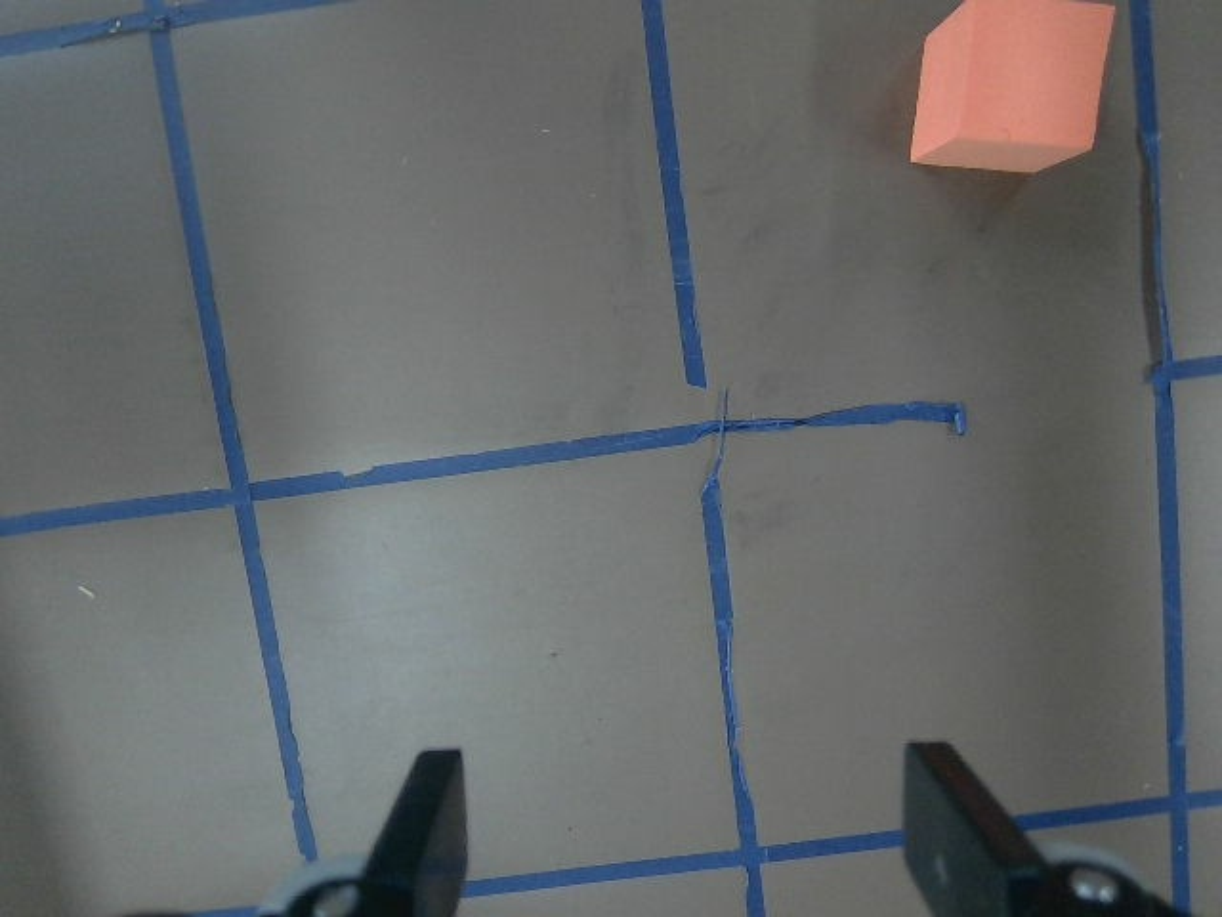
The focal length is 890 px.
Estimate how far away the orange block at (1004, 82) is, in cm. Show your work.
Real span ≈ 7.9 cm
Opposite edges: (921, 73), (1098, 93)
Span in pixels = √((1098 − 921)² + (93 − 73)²) = 178 px
Distance from the camera = focal length × real span ÷ span in pixels = 890 × 7.9 ÷ 178 = 39.5 cm
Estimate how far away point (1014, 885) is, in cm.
11.0
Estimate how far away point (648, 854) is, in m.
0.496
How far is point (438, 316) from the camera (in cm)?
45.5
